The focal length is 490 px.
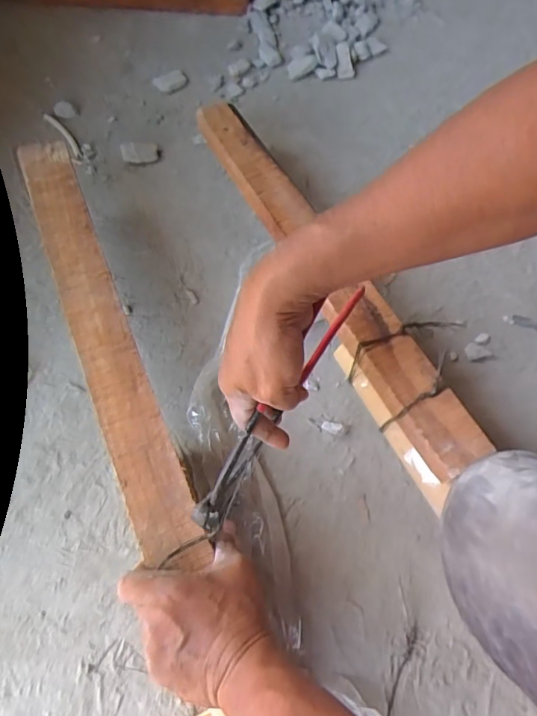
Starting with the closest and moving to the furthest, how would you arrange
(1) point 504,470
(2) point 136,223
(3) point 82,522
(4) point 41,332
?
(1) point 504,470
(3) point 82,522
(4) point 41,332
(2) point 136,223

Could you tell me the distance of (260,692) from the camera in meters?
0.31

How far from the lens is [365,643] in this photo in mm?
483

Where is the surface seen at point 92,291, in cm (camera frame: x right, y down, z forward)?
(-18.1, -6.9, 50.2)

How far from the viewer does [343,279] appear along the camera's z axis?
319mm

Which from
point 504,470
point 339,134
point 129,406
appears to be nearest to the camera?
point 504,470

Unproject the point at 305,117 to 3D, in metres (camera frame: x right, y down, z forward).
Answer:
(0.057, -0.366, 0.746)

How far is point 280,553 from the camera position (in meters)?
0.51

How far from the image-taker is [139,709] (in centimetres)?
45.0

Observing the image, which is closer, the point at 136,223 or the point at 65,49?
the point at 136,223

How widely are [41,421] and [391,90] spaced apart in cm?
71.1

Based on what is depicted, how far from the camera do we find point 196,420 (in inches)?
21.67

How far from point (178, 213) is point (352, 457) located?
0.40m

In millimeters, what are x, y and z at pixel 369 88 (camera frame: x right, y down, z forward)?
(160, -429, 781)

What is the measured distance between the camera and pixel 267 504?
0.53 metres

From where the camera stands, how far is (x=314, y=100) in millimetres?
762

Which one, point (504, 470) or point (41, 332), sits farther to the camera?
point (41, 332)

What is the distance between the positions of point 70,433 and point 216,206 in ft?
1.15

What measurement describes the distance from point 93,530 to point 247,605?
22.1cm

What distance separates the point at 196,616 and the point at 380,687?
229 mm

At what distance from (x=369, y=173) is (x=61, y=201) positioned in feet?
1.37

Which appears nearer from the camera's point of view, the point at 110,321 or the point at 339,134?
the point at 110,321

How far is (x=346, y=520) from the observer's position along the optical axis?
1.722ft
